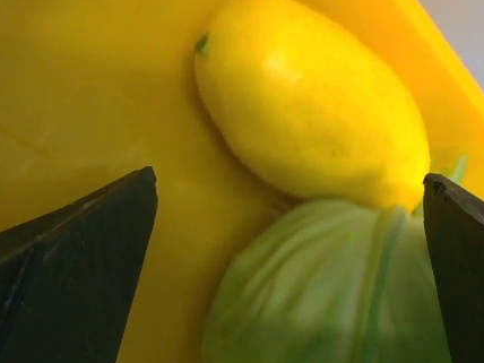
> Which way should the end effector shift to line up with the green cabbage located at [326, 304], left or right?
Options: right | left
right
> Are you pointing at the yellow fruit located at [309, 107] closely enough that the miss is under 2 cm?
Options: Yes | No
Yes
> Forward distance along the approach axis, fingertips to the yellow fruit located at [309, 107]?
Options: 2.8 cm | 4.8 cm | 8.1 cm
2.8 cm
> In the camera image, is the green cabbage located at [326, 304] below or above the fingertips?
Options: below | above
below
